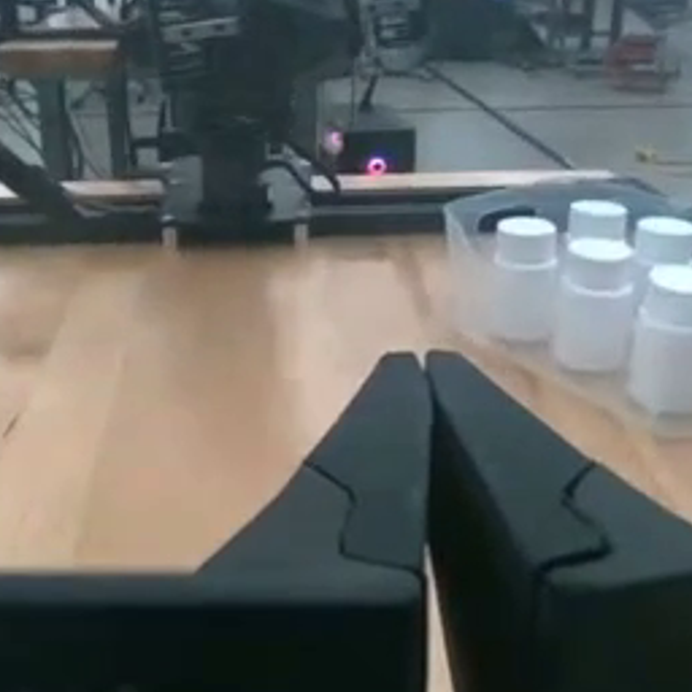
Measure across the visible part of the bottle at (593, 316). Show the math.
Physical span ≈ 7.7 cm
Endpoints: (588, 372), (601, 238)
Apparent span = √((601 − 588)² + (372 − 238)²) = 135 px
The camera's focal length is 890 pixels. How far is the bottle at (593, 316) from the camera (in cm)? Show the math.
Depth = focal length × physical span / apparent span = 890 × 7.7 / 135 = 50.8 cm
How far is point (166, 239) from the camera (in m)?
0.730
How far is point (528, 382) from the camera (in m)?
0.513
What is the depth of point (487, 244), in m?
0.605
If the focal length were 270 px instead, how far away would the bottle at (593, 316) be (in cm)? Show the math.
Depth = focal length × physical span / apparent span = 270 × 7.7 / 135 = 15.4 cm
